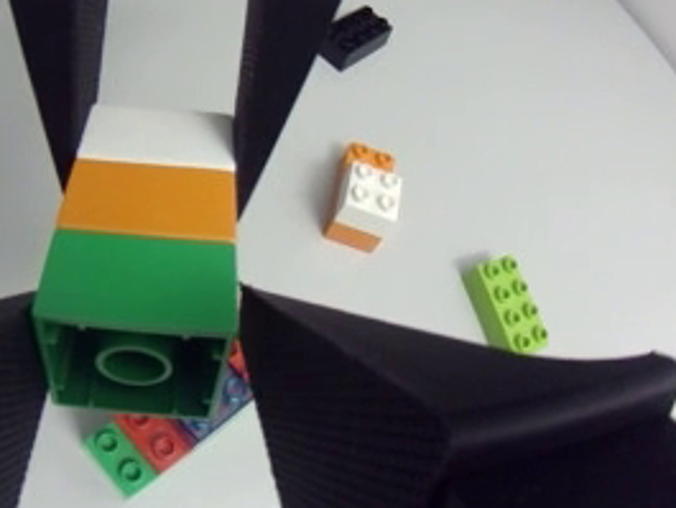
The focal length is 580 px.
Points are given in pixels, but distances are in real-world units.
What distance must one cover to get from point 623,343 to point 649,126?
266mm

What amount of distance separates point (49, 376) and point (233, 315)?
0.03m

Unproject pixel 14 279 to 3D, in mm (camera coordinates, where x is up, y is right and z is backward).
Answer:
(-18, -166, -270)

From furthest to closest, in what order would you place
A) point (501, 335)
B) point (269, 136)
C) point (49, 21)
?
point (501, 335) > point (269, 136) > point (49, 21)

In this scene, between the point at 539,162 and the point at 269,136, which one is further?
the point at 539,162

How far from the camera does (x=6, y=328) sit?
69mm

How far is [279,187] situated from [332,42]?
0.13 metres

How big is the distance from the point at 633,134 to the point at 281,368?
550 mm

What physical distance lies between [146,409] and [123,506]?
0.574 feet

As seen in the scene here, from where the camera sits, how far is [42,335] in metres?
0.08

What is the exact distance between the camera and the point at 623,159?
493mm

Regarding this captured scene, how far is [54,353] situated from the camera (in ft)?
0.29

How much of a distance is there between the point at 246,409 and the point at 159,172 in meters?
0.20

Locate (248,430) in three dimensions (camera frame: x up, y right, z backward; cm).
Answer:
(-8.9, -4.0, -28.1)

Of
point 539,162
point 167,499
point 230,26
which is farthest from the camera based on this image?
point 539,162

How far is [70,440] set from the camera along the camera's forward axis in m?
0.25

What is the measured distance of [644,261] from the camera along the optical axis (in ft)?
1.44

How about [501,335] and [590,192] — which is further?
[590,192]

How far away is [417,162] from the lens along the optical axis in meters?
0.40

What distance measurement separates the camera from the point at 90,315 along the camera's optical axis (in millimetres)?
82

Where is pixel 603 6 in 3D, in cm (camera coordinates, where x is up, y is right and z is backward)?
(28.6, 36.4, -64.9)

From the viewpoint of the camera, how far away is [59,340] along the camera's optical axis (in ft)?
0.29

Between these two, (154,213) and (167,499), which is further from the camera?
(167,499)
